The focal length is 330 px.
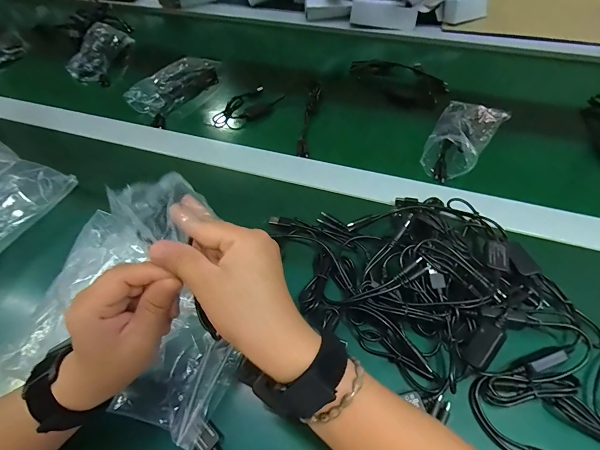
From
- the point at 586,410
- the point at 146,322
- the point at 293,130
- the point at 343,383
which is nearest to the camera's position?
the point at 343,383

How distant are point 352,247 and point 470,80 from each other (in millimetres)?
732

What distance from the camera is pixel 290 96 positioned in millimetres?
596

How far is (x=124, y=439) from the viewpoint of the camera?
0.30 m

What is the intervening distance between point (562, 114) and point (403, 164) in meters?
0.31

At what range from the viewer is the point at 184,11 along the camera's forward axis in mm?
830

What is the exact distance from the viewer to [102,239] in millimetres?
391

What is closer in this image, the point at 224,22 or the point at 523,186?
the point at 523,186

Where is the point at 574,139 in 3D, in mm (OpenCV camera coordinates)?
(530, -165, 645)

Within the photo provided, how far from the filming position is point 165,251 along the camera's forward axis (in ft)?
0.69

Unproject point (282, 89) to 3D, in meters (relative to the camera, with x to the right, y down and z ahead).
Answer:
(-0.032, -0.242, 0.596)

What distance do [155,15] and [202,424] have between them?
0.90m

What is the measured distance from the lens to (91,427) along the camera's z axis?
297mm

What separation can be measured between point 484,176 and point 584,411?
507 mm

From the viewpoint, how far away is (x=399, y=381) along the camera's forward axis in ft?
1.07

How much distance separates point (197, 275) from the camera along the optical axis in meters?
0.21

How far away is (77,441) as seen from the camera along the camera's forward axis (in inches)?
11.49

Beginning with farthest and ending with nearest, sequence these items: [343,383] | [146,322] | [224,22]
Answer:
[224,22] → [146,322] → [343,383]

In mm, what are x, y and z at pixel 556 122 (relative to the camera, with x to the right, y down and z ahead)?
(491, -196, 639)

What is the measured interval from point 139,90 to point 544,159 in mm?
780

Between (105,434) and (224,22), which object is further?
(224,22)

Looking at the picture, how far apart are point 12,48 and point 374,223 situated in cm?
82.7

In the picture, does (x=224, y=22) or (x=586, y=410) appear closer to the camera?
(x=586, y=410)
